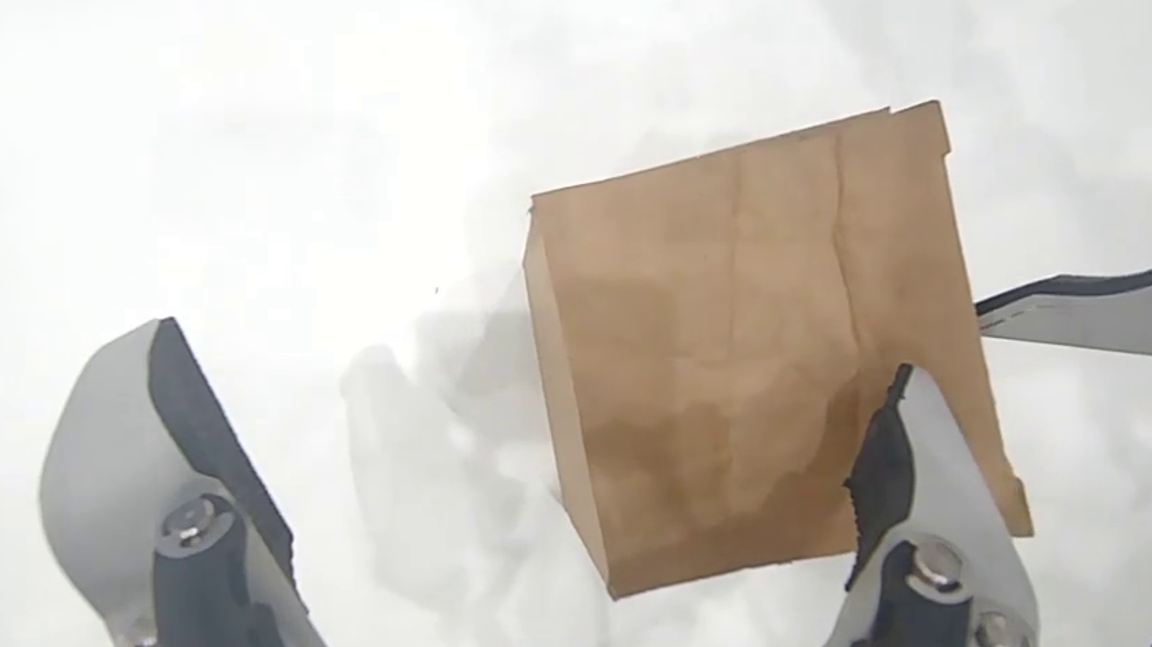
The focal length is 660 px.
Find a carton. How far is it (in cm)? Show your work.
Location: (747, 349)
Endpoints: (719, 151), (808, 558)
Size in pixels = sqrt((808 - 719)^2 + (558 - 151)^2) = 417 px
Physical size ≈ 8.3 cm
Distance from the camera = focal length * physical size / size in pixels = 660 * 8.3 / 417 = 13.1 cm
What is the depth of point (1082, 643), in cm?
22.2
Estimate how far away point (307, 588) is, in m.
0.20
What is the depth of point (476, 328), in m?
0.21
